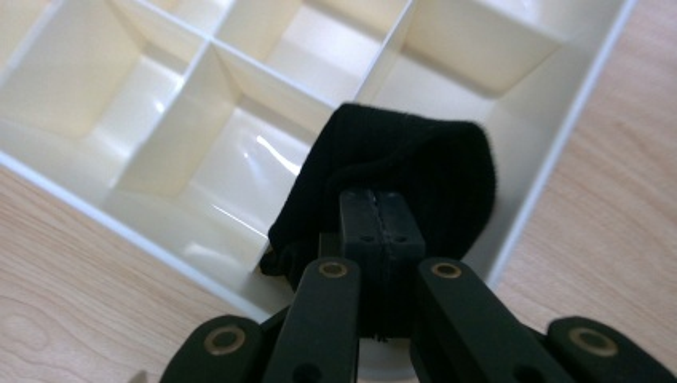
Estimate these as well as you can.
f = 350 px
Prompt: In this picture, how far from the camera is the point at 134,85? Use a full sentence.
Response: Relative to the camera, the point at 134,85 sits at a depth of 17.2 cm.

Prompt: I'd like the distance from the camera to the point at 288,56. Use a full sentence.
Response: The point at 288,56 appears at a camera distance of 17.5 cm.

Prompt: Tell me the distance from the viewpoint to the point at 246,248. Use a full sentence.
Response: From the viewpoint of this photo, the point at 246,248 is 16.1 cm away.

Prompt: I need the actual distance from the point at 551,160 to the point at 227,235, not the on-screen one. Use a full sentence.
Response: The point at 227,235 lies at a distance from the point at 551,160 of about 13.2 cm.

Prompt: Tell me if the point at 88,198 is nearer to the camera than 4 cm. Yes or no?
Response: No.

